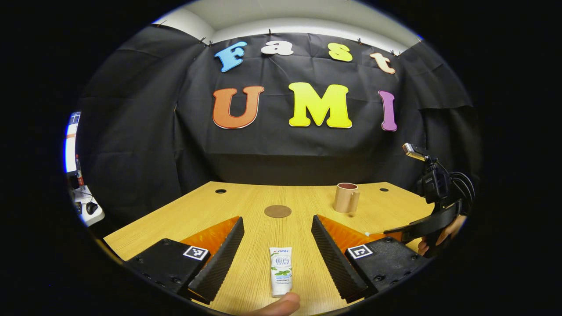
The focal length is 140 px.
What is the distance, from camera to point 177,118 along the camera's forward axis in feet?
2.135

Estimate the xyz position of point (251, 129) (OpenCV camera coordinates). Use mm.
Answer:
(-137, -184, 685)

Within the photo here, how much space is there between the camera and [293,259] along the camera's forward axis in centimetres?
21.6

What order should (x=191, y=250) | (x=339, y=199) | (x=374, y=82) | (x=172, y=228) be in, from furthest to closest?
(x=374, y=82) → (x=339, y=199) → (x=172, y=228) → (x=191, y=250)

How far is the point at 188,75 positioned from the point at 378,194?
1398 millimetres

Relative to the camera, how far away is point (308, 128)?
0.678 meters

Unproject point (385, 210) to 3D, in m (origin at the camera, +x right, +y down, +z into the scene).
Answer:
(0.394, 0.204, 0.377)

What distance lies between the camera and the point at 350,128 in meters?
0.665

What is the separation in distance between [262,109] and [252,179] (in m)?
0.414

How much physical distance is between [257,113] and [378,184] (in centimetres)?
81.6

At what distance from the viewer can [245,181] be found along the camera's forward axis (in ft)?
2.373

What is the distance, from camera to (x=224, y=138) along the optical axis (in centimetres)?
68.5

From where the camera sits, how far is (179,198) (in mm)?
450

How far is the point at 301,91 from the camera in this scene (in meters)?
0.660

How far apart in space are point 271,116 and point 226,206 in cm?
52.0

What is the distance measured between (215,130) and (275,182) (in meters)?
0.451

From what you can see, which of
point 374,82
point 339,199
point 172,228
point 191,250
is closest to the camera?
point 191,250

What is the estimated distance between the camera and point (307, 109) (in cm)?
67.5

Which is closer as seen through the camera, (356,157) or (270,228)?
(270,228)

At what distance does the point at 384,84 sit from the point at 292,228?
1058mm

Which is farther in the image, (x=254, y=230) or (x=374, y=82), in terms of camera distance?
(x=374, y=82)

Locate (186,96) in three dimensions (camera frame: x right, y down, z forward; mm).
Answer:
(-570, -456, 643)

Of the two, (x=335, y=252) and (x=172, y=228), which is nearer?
(x=335, y=252)
